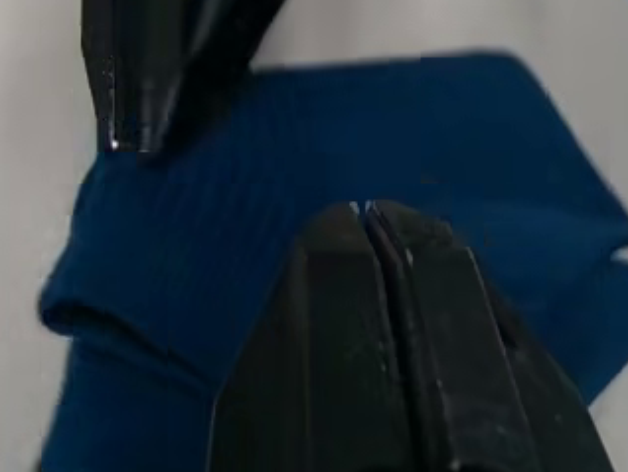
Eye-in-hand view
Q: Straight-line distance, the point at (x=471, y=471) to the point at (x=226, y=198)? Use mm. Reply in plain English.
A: Straight-line distance, the point at (x=471, y=471) to the point at (x=226, y=198): 77 mm.
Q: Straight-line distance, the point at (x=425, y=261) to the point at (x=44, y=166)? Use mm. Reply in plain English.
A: Straight-line distance, the point at (x=425, y=261) to the point at (x=44, y=166): 117 mm.
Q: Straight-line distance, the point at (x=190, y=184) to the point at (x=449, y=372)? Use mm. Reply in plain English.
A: Straight-line distance, the point at (x=190, y=184) to the point at (x=449, y=372): 72 mm.
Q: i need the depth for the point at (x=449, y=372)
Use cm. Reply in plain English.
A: Seen from the camera, the point at (x=449, y=372) lies at a depth of 6.5 cm.
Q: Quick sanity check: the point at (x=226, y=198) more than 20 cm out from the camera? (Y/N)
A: N
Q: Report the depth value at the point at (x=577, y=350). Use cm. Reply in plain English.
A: In this image, the depth of the point at (x=577, y=350) is roughly 11.9 cm.
